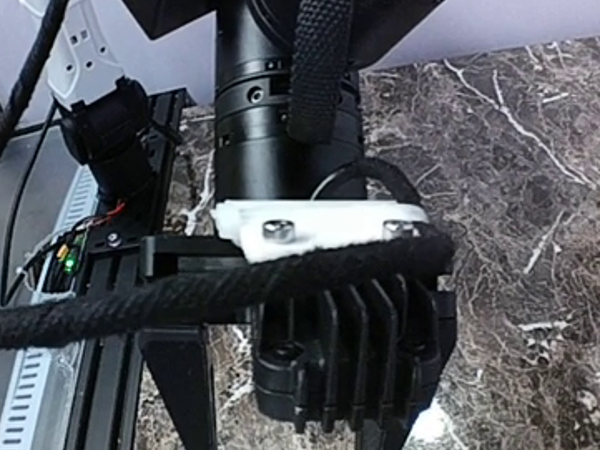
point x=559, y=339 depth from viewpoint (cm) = 39.5
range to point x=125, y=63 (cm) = 73.7
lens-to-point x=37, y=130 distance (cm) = 76.4
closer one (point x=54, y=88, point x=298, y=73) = point x=298, y=73
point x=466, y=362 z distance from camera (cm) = 39.9
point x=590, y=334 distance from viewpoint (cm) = 39.2
